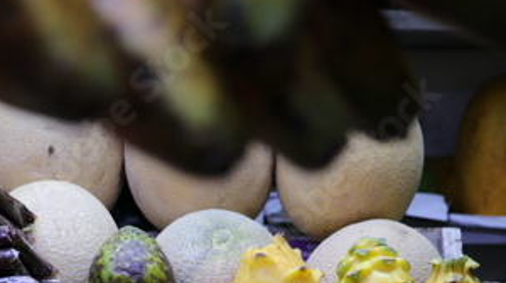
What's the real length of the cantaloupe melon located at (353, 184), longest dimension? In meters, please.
roughly 0.14 m
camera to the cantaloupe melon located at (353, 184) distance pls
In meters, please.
roughly 1.41 m
